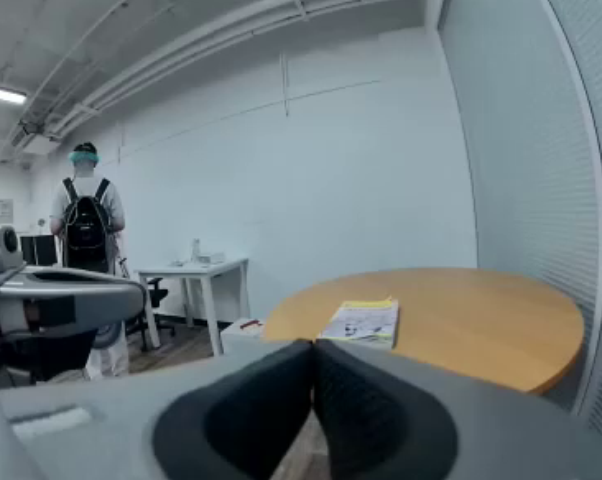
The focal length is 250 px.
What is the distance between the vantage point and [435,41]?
4.984 ft

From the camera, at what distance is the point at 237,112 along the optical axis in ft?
7.627

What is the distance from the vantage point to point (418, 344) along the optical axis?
1.750ft

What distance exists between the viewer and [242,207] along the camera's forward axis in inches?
93.92

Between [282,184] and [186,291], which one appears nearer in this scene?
[282,184]

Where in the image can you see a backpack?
[89,230]

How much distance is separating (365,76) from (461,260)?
1.790m

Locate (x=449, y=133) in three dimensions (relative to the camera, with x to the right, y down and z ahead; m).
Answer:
(1.213, -0.850, 1.710)

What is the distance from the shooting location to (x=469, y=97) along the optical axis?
123.4 cm

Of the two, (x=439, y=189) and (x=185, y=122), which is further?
(x=185, y=122)

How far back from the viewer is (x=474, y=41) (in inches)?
37.34

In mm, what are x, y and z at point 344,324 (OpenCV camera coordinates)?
(117, 233, 662)

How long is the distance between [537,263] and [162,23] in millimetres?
3485

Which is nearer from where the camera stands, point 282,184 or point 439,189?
point 439,189

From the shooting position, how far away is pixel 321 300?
0.958 meters

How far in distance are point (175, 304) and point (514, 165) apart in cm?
333.6

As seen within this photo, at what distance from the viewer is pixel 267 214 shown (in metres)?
2.308

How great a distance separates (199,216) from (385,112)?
6.914 ft

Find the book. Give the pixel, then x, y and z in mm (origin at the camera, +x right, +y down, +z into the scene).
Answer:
(362, 321), at (168, 227, 664)
